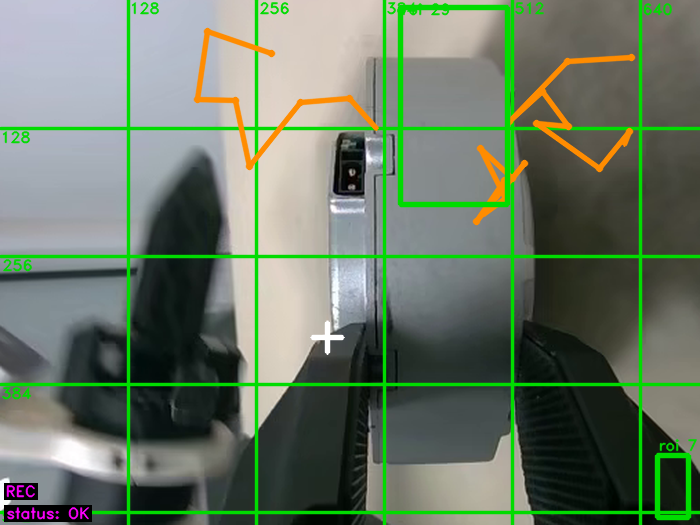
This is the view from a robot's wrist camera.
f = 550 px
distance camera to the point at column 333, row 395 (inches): 2.8
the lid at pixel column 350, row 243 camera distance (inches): 3.6
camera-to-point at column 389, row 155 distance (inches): 3.6
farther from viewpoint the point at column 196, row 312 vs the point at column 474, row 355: point at column 196, row 312
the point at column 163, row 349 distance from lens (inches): 8.6
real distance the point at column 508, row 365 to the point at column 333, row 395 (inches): 1.3
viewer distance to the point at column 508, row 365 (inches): 3.5
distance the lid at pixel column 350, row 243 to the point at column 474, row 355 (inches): 1.1
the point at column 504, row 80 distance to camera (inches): 3.9
